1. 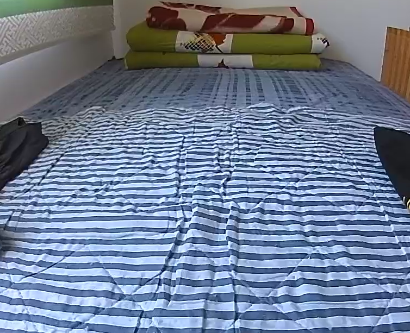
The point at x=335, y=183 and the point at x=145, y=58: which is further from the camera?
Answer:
point at x=145, y=58
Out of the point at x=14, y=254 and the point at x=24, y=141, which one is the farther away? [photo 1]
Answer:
point at x=24, y=141
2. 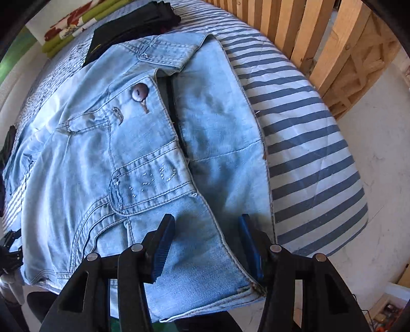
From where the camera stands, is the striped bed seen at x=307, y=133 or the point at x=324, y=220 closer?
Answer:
point at x=324, y=220
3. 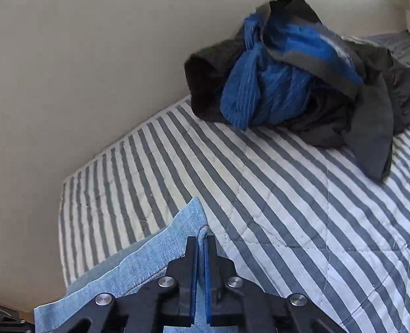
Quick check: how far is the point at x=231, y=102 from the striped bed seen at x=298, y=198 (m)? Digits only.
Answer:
0.136
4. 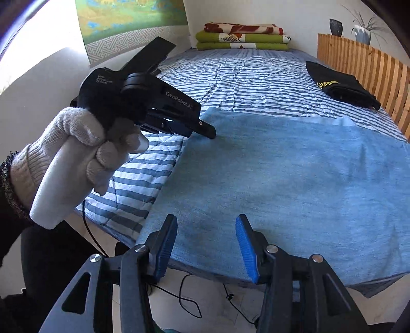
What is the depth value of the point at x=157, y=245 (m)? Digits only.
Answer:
0.082
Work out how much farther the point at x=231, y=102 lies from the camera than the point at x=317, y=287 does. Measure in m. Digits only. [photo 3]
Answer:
0.109
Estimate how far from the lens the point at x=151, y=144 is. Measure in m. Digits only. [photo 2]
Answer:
0.146
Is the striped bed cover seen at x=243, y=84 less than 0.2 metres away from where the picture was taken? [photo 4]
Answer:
no
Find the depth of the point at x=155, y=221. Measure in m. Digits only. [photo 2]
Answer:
0.130
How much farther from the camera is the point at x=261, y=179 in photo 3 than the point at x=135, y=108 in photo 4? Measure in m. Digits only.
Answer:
0.097
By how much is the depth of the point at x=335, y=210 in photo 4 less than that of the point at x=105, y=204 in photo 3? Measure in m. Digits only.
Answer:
0.138
